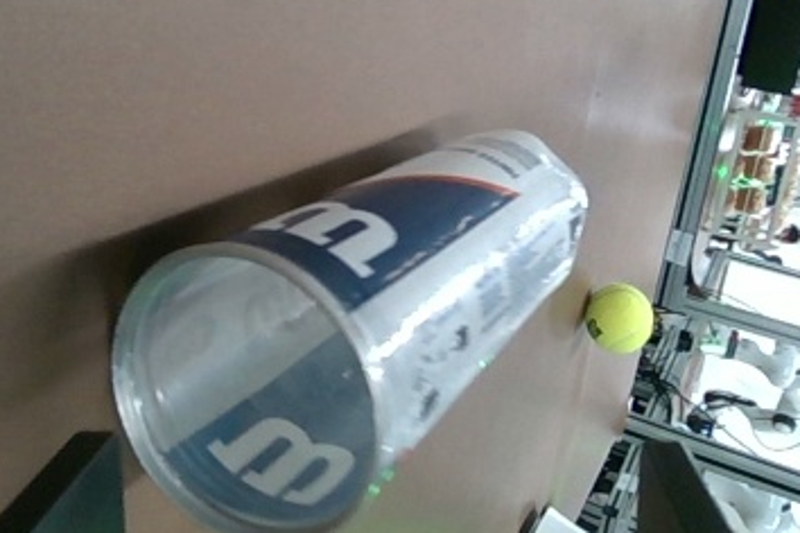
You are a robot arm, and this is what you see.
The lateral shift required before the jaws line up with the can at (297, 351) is 25 millimetres left.
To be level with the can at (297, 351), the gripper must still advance 60 millimetres.
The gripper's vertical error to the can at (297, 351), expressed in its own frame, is 8 millimetres up.
